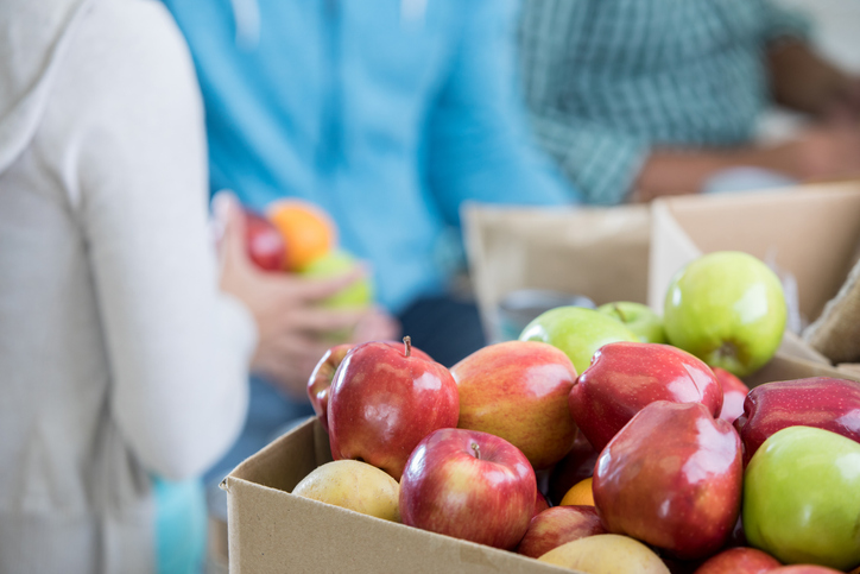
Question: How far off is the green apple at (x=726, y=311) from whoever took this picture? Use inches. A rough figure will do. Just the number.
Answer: 24

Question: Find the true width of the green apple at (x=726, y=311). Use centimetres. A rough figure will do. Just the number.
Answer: 8

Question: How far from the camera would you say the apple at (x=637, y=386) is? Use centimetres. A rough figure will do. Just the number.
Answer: 50

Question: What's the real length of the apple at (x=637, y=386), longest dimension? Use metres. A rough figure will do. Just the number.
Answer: 0.07

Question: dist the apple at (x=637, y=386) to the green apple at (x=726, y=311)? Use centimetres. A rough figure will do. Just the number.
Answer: 15

